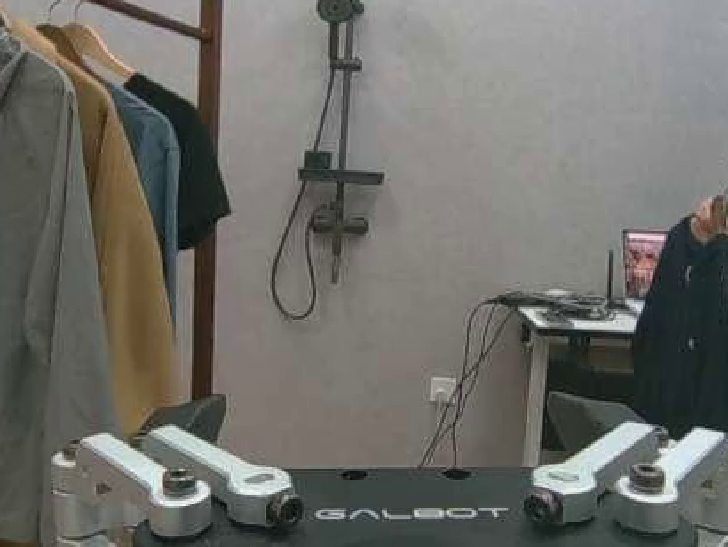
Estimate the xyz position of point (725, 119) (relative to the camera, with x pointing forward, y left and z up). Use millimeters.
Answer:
(2355, -1228, 523)

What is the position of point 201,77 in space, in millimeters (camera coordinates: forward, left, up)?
(1535, 362, 438)

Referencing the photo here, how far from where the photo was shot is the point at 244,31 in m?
2.324

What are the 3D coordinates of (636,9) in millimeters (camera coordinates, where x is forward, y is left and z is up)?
(2307, -914, 885)

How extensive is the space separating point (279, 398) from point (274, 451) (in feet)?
0.625

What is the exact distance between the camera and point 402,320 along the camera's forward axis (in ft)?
8.057

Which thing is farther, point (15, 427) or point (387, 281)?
point (387, 281)

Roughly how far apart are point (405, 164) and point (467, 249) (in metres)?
0.364

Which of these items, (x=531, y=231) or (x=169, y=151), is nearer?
(x=169, y=151)

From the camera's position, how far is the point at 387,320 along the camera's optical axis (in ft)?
8.057

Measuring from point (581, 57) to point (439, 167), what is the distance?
602mm

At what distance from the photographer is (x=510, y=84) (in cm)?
234.4

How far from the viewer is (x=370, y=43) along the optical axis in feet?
7.639

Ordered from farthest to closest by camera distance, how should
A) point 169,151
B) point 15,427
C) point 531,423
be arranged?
point 531,423 > point 169,151 > point 15,427

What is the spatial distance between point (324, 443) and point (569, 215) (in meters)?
1.175

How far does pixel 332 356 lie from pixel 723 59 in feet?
5.481

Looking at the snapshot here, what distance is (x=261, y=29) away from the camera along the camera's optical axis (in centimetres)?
232.3

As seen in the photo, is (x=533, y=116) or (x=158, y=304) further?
(x=533, y=116)

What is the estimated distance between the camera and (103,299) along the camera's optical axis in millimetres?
946

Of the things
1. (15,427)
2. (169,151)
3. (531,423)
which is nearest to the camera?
(15,427)

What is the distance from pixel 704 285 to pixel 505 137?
109.0 cm

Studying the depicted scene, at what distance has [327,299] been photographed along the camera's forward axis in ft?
8.029

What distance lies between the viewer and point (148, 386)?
99.9 centimetres
